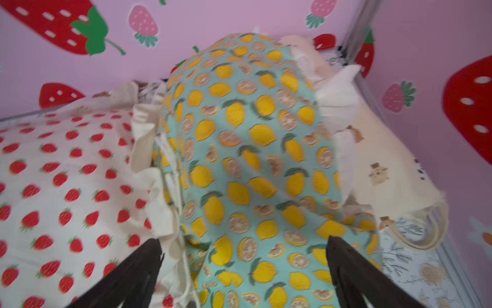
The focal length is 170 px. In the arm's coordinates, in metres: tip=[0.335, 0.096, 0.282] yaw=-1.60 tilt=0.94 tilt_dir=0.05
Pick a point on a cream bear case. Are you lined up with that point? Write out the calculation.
Cream bear case: at (378, 160)
Spot straight below the gripper: (252, 248)
Offset right in the picture ≈ 0.196 m
Offset up in the picture ≈ 0.118 m
Picture right, in the arm's axes = (cos(yaw), sin(yaw)) = (cos(-1.60), sin(-1.60)) = (-0.029, -1.000)
Picture up, in the arm's axes = (-sin(yaw), cos(yaw)) = (1.000, -0.029)
Move = offset right * picture right + offset up * picture up = 0.196 * (-0.029, -1.000) + 0.118 * (1.000, -0.029) = (0.112, -0.199) m
New position = tip + move = (0.335, 0.096) + (0.112, -0.199) = (0.447, -0.103) m
Length of the move = sqrt(0.112^2 + (-0.199)^2) = 0.228 m
Lined up (within 0.02 m)? 0.228 >= 0.02, so no
